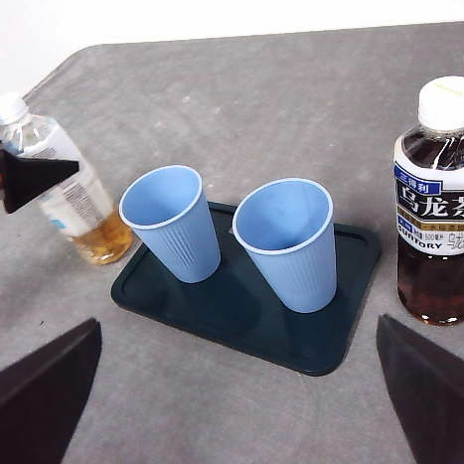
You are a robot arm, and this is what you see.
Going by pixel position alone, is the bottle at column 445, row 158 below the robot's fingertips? no
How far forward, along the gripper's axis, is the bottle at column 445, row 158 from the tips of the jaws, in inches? 6.0 inches
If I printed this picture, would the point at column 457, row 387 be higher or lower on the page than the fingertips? lower
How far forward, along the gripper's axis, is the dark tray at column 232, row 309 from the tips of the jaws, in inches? 10.9 inches
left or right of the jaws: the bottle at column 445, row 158 right
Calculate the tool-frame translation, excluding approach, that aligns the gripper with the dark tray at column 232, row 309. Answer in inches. 0.3 inches left, then 6.6 inches down
